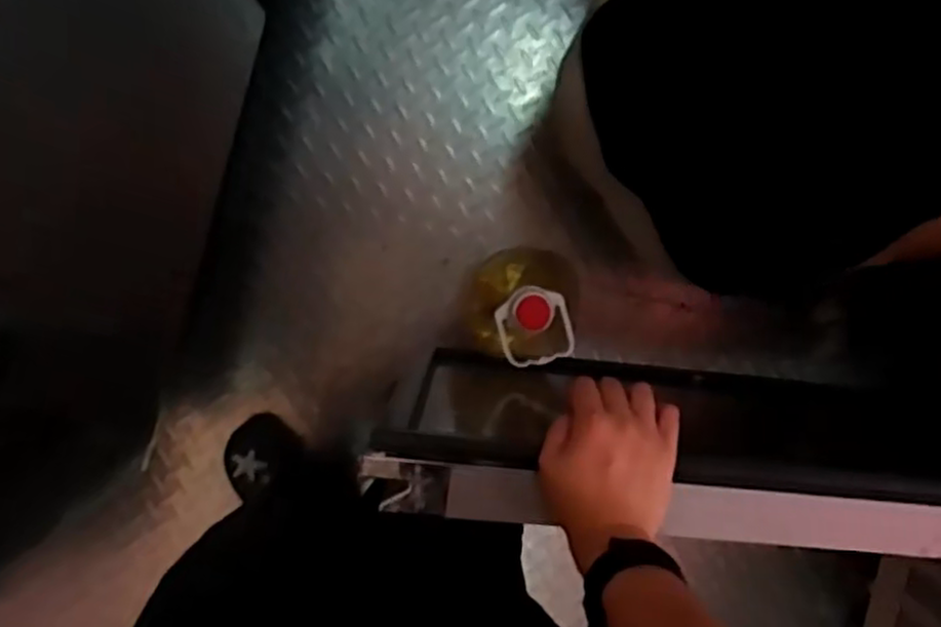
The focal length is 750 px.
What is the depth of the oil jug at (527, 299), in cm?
104.0
